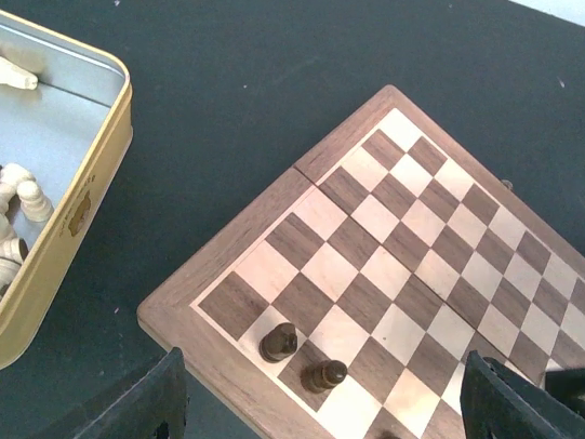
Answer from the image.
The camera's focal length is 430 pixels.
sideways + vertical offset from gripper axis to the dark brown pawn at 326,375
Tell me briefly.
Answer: It's 0.001 m left and 0.090 m down.
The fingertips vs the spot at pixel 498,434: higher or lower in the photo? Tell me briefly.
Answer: The fingertips are higher in the photo.
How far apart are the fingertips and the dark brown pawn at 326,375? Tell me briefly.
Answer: Around 0.129 m to the dark brown pawn at 326,375.
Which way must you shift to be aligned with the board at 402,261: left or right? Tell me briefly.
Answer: Looks like right.
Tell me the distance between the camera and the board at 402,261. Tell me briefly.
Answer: 0.304 m.
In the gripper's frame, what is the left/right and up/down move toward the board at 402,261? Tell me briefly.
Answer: Go 0.053 m right and 0.079 m down.
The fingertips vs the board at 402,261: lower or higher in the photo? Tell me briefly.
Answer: In the photo, the fingertips appear lower than the board at 402,261.
